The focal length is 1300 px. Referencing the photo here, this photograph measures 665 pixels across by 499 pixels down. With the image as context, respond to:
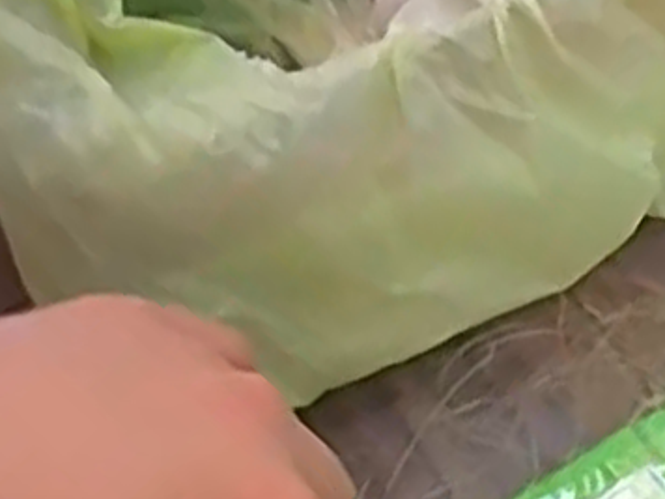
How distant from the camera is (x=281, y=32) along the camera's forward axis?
46.4cm

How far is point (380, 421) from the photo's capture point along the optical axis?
413mm

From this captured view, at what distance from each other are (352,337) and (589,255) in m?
0.080

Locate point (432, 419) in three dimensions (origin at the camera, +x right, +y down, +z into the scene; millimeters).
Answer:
(32, 53, 410)

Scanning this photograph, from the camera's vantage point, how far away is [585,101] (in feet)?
1.255

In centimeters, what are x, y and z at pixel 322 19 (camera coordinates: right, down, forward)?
(-0.4, -8.3, 46.6)

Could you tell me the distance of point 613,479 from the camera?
1.211ft

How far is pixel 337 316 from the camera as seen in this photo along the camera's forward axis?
0.402 m

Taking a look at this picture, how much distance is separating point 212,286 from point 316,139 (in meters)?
0.058

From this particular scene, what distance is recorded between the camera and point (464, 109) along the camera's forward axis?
37.7 cm

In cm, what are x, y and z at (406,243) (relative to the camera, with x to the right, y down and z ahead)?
(2.2, -0.2, 38.9)

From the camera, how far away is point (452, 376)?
16.43 inches

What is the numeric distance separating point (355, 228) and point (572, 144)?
0.228 ft

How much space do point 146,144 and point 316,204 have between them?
0.168 feet

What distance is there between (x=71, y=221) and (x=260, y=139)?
6.7cm

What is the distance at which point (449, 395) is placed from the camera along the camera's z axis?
0.414 meters

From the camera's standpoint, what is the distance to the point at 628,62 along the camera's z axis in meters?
0.386
